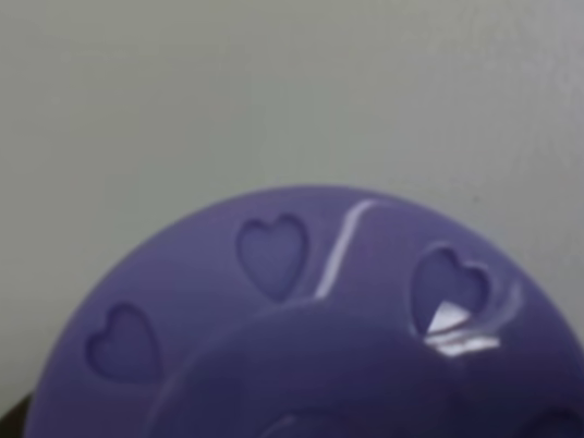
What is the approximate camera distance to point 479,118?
12.0 centimetres

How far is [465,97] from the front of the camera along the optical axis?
120 millimetres

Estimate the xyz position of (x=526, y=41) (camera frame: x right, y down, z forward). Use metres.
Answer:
(0.041, -0.031, 0.119)

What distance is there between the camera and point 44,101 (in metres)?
0.137

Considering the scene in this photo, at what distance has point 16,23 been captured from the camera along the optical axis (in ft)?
0.457

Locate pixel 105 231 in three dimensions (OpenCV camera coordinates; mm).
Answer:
(-38, 3, 134)

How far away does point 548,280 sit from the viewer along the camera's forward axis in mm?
117

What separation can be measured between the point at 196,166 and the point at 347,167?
0.030m

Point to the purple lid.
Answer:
[311, 359]

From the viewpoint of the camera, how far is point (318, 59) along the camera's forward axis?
0.414ft

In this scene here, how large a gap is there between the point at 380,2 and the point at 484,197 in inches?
1.60

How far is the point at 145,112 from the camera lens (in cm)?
13.3

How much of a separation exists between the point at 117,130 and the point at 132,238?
0.072 ft

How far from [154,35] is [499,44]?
0.217ft

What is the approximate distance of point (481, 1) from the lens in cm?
12.0
